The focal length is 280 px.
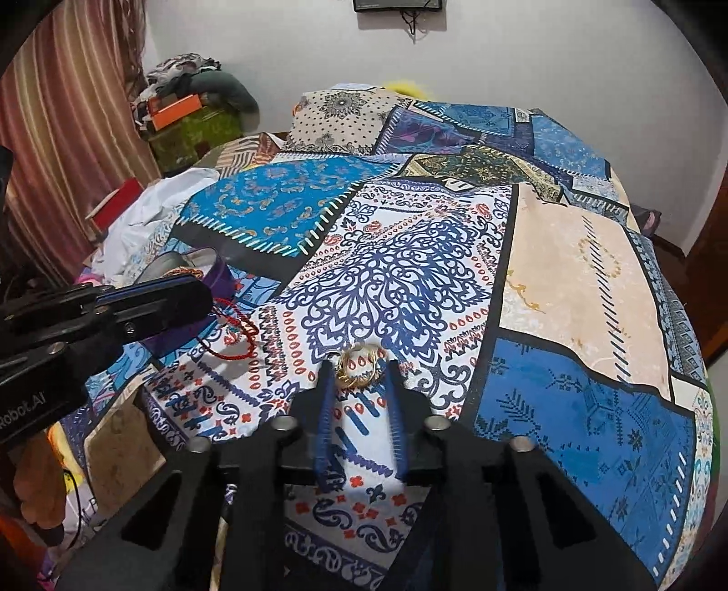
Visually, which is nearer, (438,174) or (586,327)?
(586,327)

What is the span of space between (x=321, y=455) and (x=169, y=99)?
1.736 metres

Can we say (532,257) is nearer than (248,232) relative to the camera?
Yes

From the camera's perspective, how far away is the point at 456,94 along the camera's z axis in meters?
1.023

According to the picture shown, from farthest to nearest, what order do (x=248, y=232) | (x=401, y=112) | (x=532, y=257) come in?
(x=401, y=112) > (x=248, y=232) > (x=532, y=257)

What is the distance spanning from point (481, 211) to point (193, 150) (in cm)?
158.2

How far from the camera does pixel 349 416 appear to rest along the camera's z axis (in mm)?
114

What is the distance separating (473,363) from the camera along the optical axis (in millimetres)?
123

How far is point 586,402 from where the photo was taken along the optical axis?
0.320ft

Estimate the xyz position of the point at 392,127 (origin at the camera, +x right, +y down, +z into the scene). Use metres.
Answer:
(0.082, -0.373, 0.520)

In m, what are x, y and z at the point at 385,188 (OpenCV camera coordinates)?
(0.033, -0.120, 0.285)

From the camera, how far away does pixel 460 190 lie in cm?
27.8

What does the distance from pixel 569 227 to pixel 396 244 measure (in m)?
0.197

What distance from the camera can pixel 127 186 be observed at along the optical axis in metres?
0.831

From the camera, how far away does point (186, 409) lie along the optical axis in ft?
0.381

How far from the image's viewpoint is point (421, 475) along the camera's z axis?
0.065 m

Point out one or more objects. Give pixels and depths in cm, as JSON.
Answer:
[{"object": "patchwork bedspread", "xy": [546, 273], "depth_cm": 16.7}]

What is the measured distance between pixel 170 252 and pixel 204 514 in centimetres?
25.7
